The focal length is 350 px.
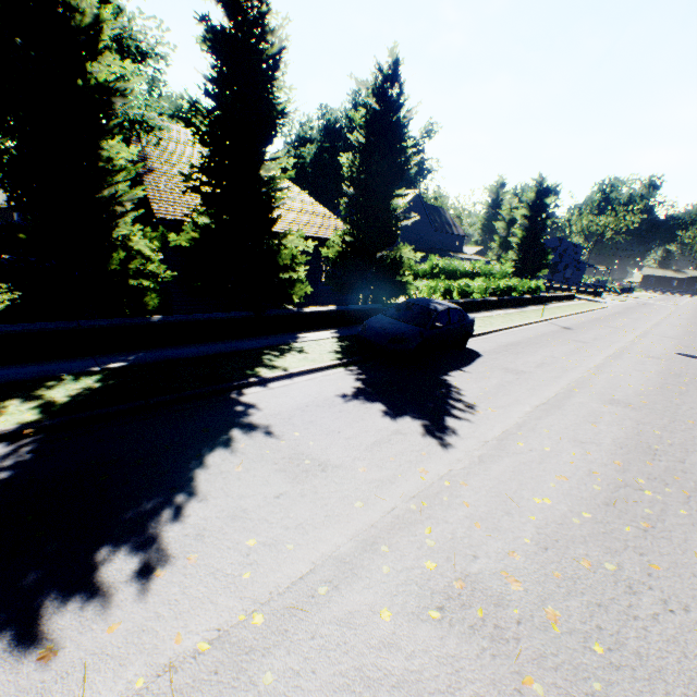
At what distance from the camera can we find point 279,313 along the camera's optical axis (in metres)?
11.8

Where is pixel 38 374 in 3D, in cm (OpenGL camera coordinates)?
(-614, -51, -691)

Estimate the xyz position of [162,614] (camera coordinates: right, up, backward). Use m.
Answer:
(-1.55, -2.22, -2.90)

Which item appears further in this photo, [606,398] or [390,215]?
[390,215]

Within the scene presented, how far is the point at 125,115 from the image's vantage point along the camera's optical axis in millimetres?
12977

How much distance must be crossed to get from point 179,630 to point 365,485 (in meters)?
2.55

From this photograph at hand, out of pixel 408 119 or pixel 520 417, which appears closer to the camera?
pixel 520 417

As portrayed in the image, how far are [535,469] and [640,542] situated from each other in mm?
1488

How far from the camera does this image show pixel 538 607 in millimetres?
3293

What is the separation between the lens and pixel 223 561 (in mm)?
3432

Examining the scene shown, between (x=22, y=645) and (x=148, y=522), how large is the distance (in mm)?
1270

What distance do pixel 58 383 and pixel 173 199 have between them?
883 centimetres

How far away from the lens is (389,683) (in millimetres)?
2592

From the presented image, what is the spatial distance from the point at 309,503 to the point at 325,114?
70.5m

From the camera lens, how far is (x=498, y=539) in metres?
4.05

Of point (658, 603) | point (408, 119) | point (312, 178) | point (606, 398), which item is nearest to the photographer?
point (658, 603)

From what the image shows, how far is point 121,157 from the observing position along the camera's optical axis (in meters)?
8.75

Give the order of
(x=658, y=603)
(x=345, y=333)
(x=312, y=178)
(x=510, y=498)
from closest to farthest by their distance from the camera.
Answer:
(x=658, y=603) < (x=510, y=498) < (x=345, y=333) < (x=312, y=178)

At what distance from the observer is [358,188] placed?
14977 mm

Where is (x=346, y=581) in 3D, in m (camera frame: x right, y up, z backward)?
(-0.02, -2.24, -3.36)

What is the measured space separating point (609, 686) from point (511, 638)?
2.32 ft

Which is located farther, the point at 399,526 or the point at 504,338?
the point at 504,338

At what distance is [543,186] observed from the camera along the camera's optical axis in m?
51.1
